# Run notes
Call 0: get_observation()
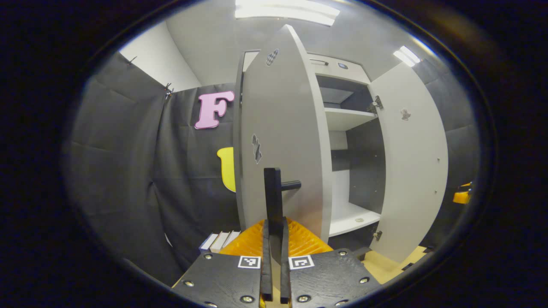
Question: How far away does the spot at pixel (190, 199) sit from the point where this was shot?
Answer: About 0.666 m.

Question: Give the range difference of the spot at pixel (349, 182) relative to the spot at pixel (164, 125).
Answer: Approximately -0.207 m.

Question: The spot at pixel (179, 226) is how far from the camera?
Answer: That's 0.625 m.

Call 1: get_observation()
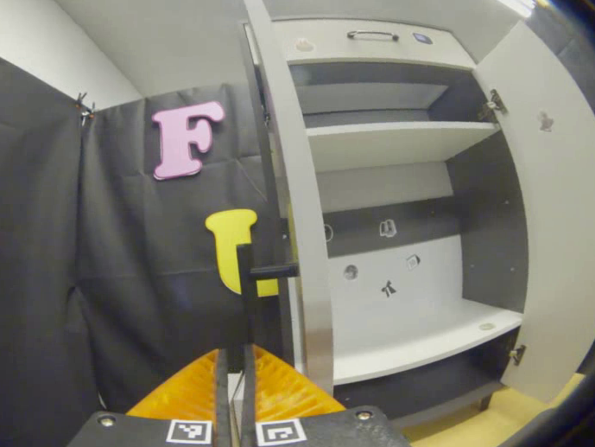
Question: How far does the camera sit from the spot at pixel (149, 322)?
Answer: Roughly 0.640 m from the viewpoint.

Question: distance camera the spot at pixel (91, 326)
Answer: Depth: 0.623 m.

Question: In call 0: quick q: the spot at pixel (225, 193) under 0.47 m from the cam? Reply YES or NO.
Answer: NO

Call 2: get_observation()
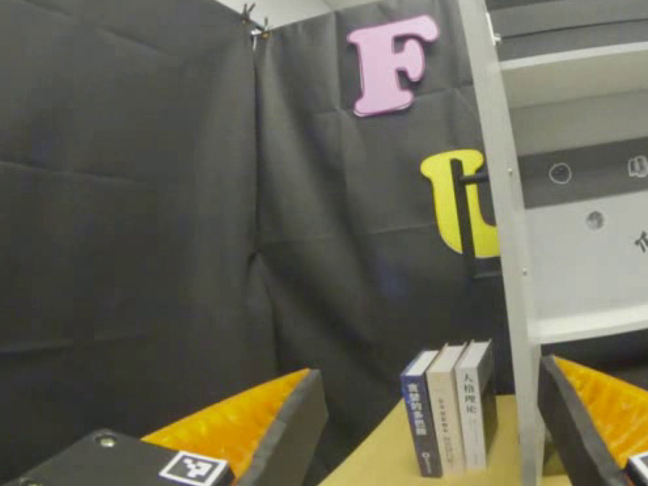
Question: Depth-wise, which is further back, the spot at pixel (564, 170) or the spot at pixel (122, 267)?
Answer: The spot at pixel (122, 267) is the farther one.

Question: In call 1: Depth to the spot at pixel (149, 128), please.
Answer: Estimated at 0.694 m.

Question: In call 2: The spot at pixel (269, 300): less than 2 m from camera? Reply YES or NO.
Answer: YES

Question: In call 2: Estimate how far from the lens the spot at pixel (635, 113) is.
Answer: Maybe 0.535 m.

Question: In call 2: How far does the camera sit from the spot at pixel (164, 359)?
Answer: About 1.152 m.

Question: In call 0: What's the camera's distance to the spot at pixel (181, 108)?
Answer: The spot at pixel (181, 108) sits about 0.735 m away.

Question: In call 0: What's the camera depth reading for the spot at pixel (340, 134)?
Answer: Estimated at 0.496 m.

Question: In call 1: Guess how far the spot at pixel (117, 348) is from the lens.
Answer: Estimated at 0.624 m.

